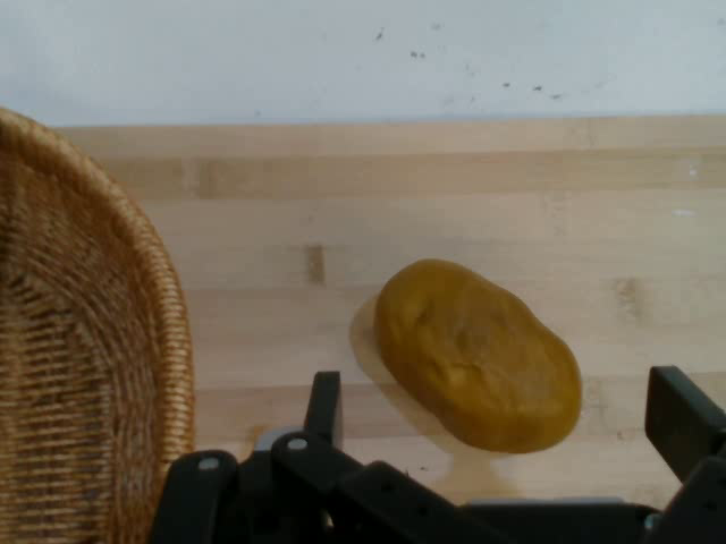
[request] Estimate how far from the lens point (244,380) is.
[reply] 31.0 cm
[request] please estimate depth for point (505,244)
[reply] 34.1 cm
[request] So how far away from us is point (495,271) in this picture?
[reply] 33.5 cm
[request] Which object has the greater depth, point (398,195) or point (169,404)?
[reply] point (398,195)
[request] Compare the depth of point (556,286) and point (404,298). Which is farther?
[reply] point (556,286)
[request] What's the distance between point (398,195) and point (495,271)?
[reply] 6.2 cm
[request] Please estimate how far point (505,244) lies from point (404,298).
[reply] 8.9 cm
